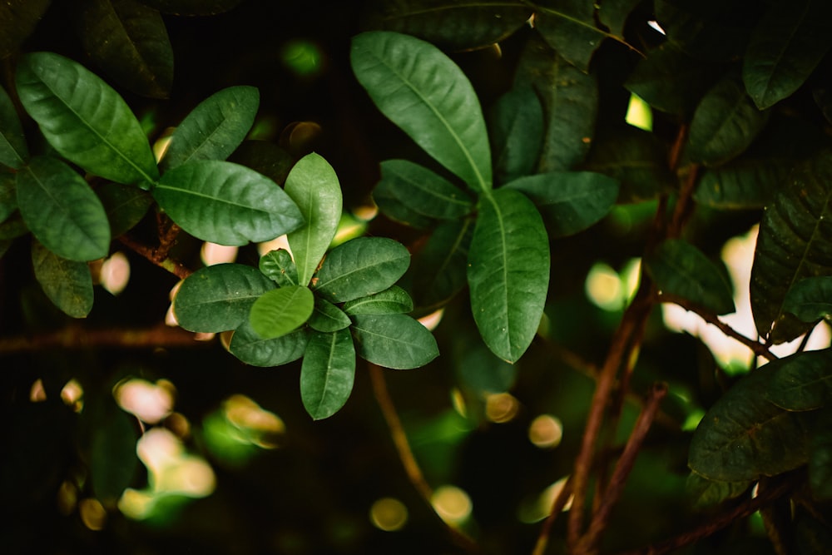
How wide does the hand have to open to take the glossy leaf at column 507, row 272 (m)? Round it. Format: JSON
Answer: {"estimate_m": 0.04}
How far away does the glossy leaf at column 507, row 272 sit from the point where this was shot (m)? Round it. Format: JSON
Answer: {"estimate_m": 0.39}
Would a ruler show the rosette of leaves at column 313, row 299 as wider than 0.2m? Format: JSON
Answer: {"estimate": false}
Roughly how long would you say the glossy leaf at column 507, row 272 is (m)? Round it. Format: JSON
Answer: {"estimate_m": 0.08}
Estimate the distance that separates the glossy leaf at column 507, row 272 and the rosette of leaves at column 313, row 299. I need it in m. Round it. Format: JSON
Answer: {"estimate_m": 0.09}
